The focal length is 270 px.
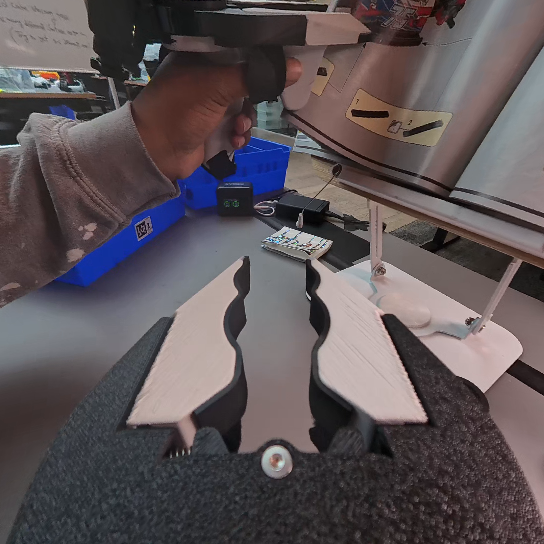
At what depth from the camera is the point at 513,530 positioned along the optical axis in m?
0.04

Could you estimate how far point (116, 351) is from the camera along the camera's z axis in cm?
29.2

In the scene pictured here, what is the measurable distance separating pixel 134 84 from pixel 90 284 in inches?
151.96

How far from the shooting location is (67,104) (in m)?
2.41

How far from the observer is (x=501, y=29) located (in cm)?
18.6

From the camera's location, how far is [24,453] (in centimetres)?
20.9

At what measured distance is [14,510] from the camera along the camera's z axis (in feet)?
0.59

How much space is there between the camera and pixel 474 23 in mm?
199

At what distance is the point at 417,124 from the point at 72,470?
0.28 m

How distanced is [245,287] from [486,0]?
26.2cm

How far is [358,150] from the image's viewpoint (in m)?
0.25

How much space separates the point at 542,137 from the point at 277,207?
1.502ft

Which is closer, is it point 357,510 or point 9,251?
point 357,510

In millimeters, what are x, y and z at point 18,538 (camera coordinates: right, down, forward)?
(-42, 45, 44)

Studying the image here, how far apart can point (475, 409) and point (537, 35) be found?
0.808 ft

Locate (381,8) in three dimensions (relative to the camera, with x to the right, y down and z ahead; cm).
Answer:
(8.5, -20.1, 21.9)

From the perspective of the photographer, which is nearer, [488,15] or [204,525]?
[204,525]

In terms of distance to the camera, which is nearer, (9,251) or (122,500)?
(122,500)

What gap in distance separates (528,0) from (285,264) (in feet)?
1.11

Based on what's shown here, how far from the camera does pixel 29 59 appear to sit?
1.78 metres

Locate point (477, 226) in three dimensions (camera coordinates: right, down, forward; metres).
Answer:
(0.145, -0.031, 0.189)
